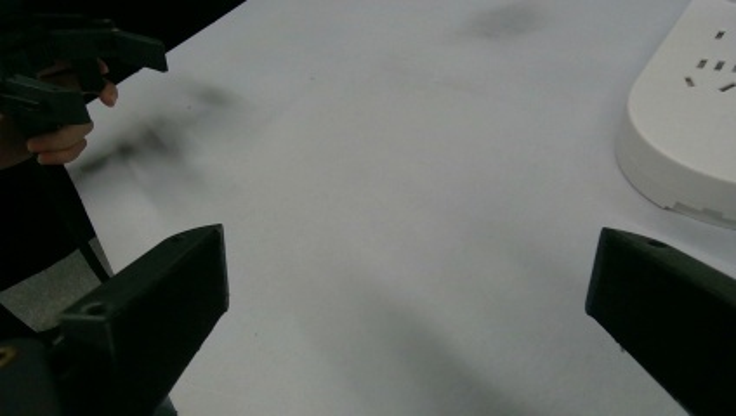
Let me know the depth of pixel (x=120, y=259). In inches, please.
Around 10.8 in.
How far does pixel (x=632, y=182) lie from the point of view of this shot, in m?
That's 0.182 m.
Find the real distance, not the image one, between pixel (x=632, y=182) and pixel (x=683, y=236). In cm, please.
approx 3.3 cm
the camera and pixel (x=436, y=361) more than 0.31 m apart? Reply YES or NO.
NO
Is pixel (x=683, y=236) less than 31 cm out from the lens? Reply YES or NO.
YES
